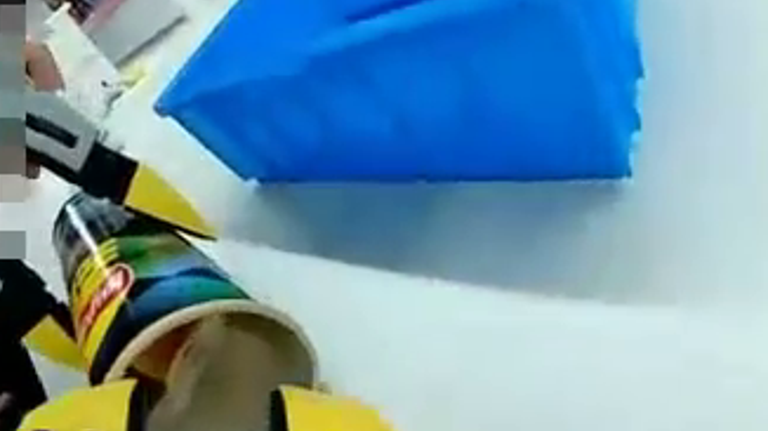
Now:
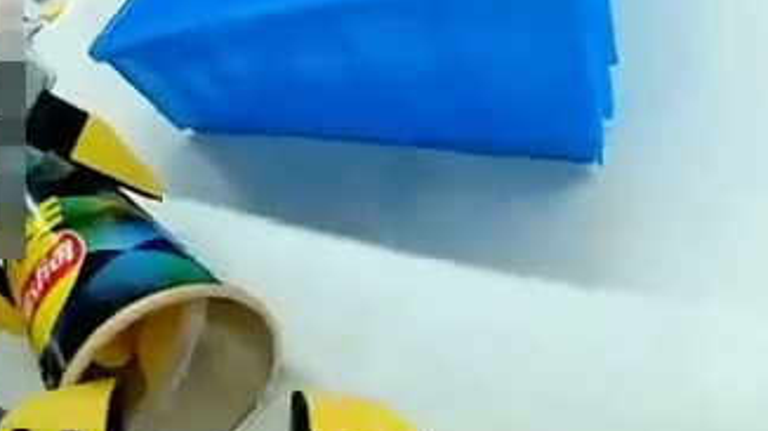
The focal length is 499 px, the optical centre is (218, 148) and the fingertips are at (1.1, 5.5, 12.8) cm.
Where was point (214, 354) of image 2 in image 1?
[257, 378]
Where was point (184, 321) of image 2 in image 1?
[218, 337]
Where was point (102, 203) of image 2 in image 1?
[155, 242]
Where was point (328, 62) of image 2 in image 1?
[368, 104]
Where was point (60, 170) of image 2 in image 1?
[120, 218]
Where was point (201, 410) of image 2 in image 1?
out of view
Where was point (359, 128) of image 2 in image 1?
[403, 167]
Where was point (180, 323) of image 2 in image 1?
[214, 339]
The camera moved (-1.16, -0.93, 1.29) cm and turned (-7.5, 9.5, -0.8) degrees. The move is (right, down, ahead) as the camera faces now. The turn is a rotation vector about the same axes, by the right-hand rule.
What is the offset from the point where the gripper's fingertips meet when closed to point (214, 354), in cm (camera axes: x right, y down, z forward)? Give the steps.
Match in image 1: (257, 378)
Lens distortion: too large to triangulate
Depth by eye ~ 15.6 cm
Right of the camera ~ -0.1 cm
Down from the camera ~ 6.9 cm
From the fingertips = (right, down, depth) - fingertips = (-0.1, 6.9, 15.6) - (1.1, 5.5, 12.8) = (-1.2, 1.4, 2.8) cm
Would the fingertips close on that exact spot? no
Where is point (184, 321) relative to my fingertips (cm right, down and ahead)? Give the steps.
Match in image 1: (218, 337)
Lens distortion: too large to triangulate
Depth by eye ~ 16.1 cm
Right of the camera ~ -1.1 cm
Down from the camera ~ 5.8 cm
From the fingertips = (right, down, depth) - fingertips = (-1.1, 5.8, 16.1) - (1.1, 5.5, 12.8) = (-2.2, 0.3, 3.3) cm
Would the fingertips close on that exact spot? no
